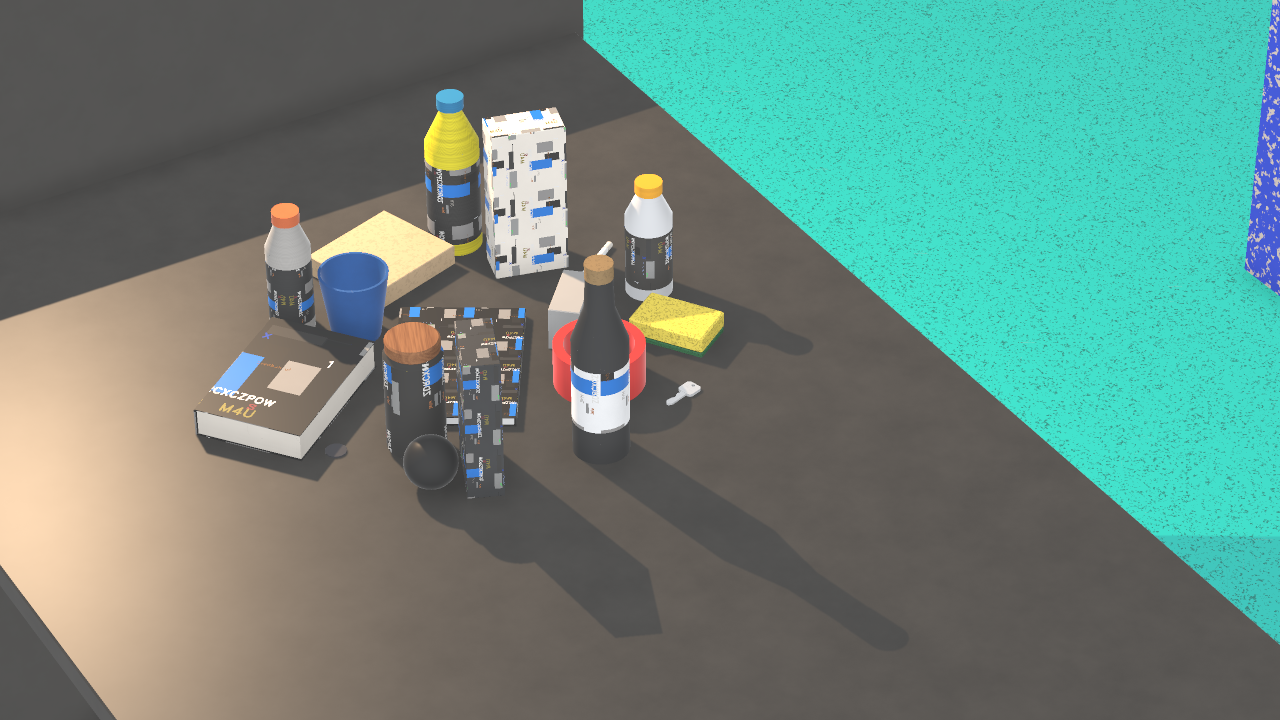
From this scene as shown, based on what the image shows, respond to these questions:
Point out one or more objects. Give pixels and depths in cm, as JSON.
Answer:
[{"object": "bottle", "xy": [453, 176], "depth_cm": 422.6}, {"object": "sponge", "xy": [678, 324], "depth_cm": 413.4}]

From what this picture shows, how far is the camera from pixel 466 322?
3.90 m

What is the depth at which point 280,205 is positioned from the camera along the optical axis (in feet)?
13.46

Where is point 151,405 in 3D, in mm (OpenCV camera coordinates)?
(-514, 48, 4065)

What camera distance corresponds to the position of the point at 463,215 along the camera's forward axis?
13.971 ft

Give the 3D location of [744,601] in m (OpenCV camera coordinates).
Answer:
(0.103, 0.237, 3.796)

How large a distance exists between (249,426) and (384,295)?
23.6 centimetres

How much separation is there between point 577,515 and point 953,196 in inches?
78.94

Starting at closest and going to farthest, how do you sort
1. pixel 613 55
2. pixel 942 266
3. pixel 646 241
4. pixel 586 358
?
pixel 586 358 → pixel 646 241 → pixel 942 266 → pixel 613 55

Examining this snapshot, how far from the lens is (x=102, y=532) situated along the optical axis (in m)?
3.89

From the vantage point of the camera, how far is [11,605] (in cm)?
466.7

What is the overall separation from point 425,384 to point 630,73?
7.310 feet

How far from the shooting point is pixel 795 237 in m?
4.31

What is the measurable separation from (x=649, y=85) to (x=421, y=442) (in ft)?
7.27

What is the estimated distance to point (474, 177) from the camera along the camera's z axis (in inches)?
167.00

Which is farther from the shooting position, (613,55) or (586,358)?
(613,55)

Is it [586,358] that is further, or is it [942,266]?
[942,266]

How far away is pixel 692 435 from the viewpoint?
4017 millimetres
